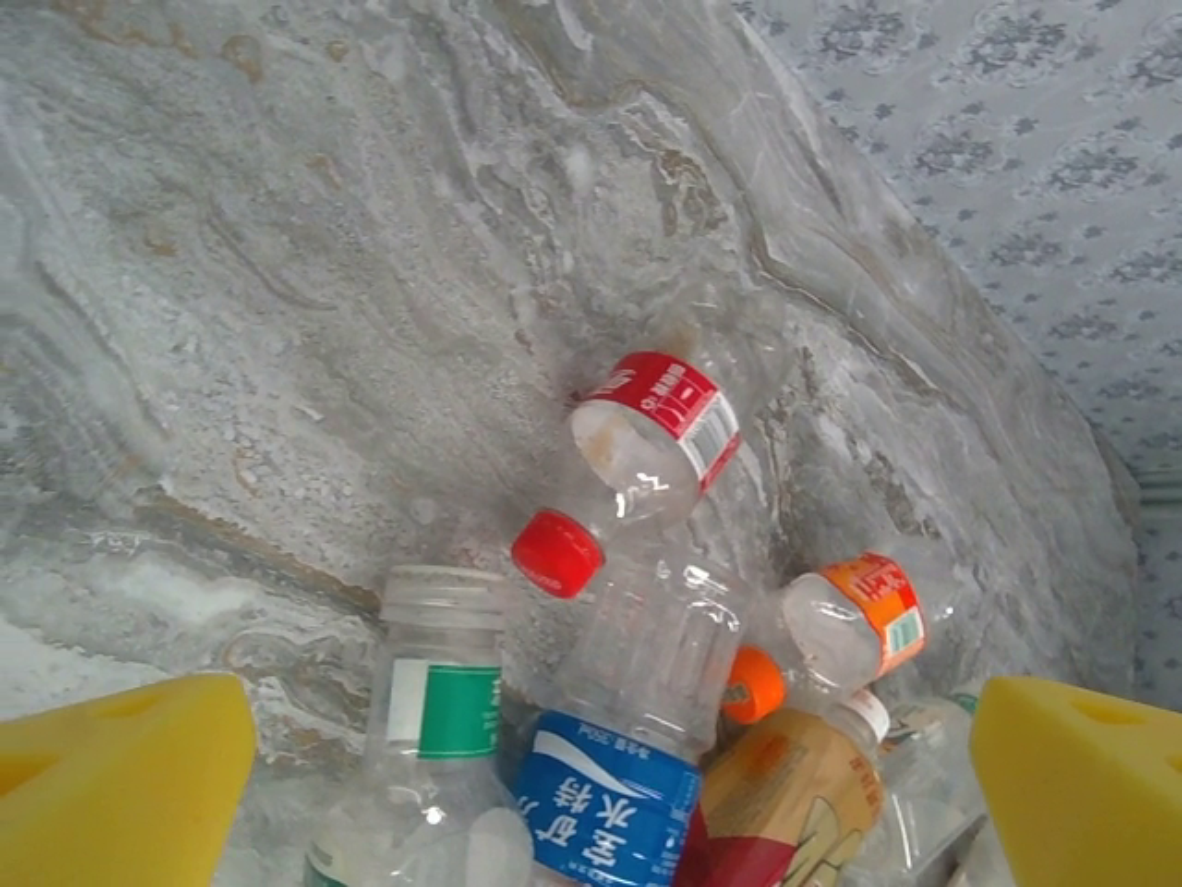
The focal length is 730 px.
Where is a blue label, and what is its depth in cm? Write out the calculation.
Pixel: (604, 799)
Edge pixels: (518, 778), (684, 838)
Size in pixels = √((684 − 518)² + (838 − 778)²) = 177 px
Actual size ≈ 6.1 cm
Distance = focal length × actual size / size in pixels = 730 × 6.1 / 177 = 25.2 cm
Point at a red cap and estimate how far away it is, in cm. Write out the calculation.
Pixel: (556, 553)
Edge pixels: (524, 527), (588, 580)
Size in pixels = √((588 − 524)² + (580 − 527)²) = 83 px
Actual size ≈ 3.0 cm
Distance = focal length × actual size / size in pixels = 730 × 3.0 / 83 = 26.4 cm
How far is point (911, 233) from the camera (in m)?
0.514
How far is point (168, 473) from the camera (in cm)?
21.9
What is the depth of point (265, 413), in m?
0.237
